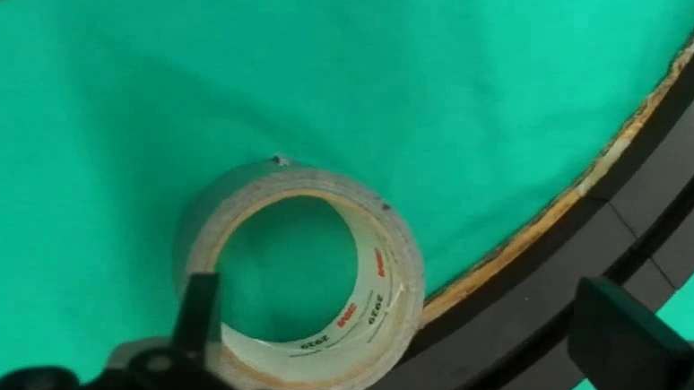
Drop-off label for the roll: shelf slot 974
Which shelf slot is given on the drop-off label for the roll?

The roll should go to shelf slot 974.

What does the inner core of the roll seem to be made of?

Cardboard

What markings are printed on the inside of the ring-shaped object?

Red 3M logos and the number 2929

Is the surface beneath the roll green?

Yes, the surface beneath it is green.

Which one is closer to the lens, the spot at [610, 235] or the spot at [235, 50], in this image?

spot at [235, 50]

